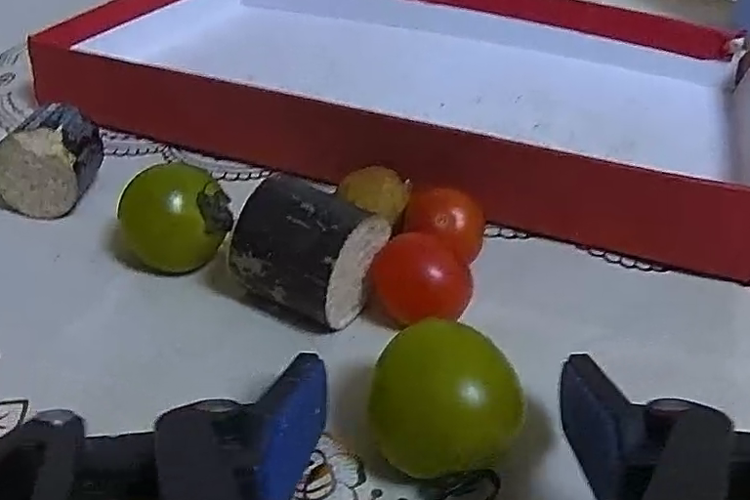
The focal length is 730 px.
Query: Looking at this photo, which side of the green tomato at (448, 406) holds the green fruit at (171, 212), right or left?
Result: Left
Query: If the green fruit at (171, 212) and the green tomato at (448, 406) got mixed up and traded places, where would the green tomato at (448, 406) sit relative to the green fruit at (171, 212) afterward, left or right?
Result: Left
